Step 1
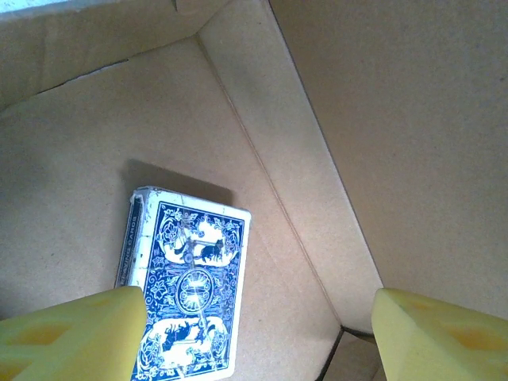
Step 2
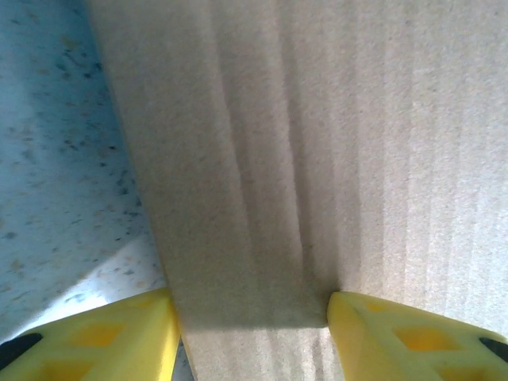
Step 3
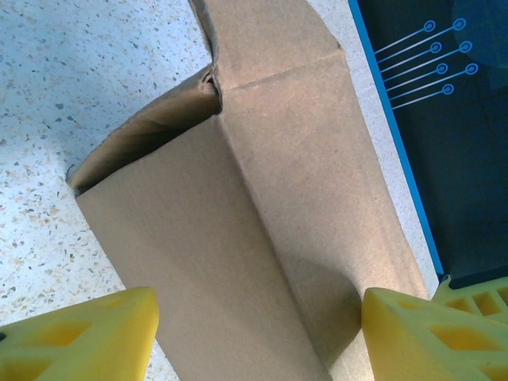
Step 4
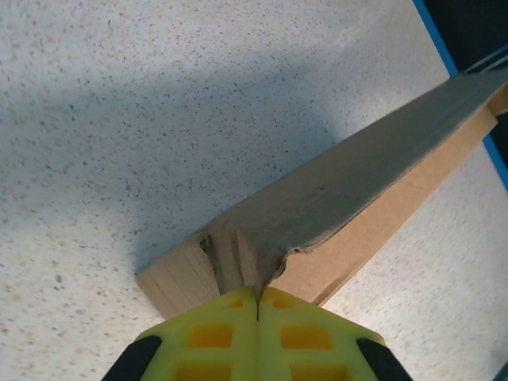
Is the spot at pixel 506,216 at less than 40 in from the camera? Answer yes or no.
Yes

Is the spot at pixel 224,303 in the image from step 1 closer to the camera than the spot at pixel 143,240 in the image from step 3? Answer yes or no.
No

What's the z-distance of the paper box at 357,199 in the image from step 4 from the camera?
About 4.9 in

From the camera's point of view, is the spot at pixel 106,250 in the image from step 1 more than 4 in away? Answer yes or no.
Yes

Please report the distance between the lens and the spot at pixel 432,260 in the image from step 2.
About 3.9 in

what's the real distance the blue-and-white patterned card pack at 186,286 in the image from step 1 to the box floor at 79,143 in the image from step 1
About 3.3 in

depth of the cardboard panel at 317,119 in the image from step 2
About 3.0 in

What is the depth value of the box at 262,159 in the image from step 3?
About 3.1 in

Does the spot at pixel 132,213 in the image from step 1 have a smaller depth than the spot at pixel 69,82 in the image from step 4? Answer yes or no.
Yes

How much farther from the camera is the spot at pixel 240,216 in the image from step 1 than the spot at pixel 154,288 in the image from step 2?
2.2 in

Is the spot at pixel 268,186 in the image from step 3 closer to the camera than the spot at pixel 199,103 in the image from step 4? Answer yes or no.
Yes

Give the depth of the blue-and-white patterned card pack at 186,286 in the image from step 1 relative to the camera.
About 5.8 in

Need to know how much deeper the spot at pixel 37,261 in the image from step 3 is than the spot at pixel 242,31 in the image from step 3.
About 3.6 in

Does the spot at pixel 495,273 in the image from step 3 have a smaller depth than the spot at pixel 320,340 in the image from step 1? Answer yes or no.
Yes

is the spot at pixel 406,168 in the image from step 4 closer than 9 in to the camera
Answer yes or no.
Yes

